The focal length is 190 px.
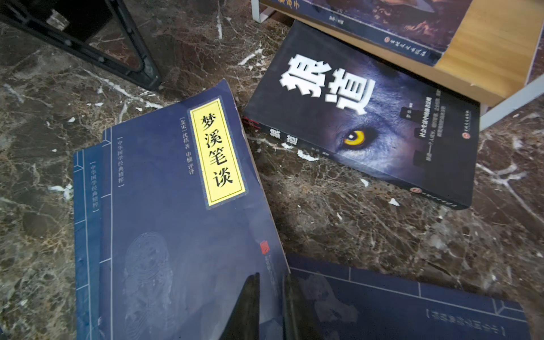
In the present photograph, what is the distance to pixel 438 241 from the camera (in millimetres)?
157

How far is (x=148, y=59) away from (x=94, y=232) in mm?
136

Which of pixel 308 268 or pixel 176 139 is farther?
pixel 176 139

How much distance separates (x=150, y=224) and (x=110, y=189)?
0.052m

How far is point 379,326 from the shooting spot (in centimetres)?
12.9

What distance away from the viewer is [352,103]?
19.2 cm

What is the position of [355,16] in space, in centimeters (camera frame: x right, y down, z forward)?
(8.5, -14.7, 18.8)

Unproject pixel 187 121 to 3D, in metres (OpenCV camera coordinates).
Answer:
(-0.075, -0.047, 0.176)

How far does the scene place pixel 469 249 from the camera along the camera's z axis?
15.4 centimetres

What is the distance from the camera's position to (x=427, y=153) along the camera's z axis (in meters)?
0.170

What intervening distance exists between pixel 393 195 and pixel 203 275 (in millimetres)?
169

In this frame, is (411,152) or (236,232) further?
(411,152)

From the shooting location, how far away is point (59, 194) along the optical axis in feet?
0.588

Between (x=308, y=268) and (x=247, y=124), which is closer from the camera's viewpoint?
(x=308, y=268)

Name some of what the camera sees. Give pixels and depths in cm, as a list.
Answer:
- black book (367, 132): 18.0 cm
- navy blue book (176, 220): 14.4 cm

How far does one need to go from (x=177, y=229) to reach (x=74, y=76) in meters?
0.250

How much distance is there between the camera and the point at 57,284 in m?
0.151

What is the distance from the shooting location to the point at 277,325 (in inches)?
5.07
